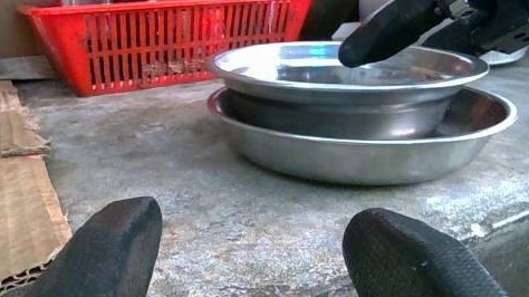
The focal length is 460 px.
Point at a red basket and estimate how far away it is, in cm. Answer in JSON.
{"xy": [134, 45], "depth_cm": 43.1}
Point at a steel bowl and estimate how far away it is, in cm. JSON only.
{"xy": [479, 114], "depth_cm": 24.6}
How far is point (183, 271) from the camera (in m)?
0.165
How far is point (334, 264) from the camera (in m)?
0.167
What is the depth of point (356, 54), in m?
0.276
